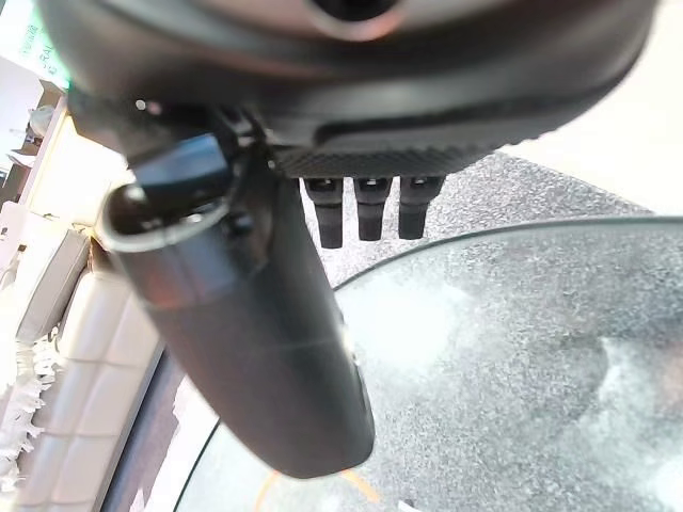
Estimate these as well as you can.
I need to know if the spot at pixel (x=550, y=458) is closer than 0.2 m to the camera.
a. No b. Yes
a
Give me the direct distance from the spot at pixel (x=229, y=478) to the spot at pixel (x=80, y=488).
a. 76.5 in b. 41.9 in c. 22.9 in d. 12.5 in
c
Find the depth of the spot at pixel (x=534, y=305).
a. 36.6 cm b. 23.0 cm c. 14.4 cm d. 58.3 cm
a
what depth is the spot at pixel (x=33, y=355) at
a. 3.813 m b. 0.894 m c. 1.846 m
b
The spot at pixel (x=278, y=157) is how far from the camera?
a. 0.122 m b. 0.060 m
b
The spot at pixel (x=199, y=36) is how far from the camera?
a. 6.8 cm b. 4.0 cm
b
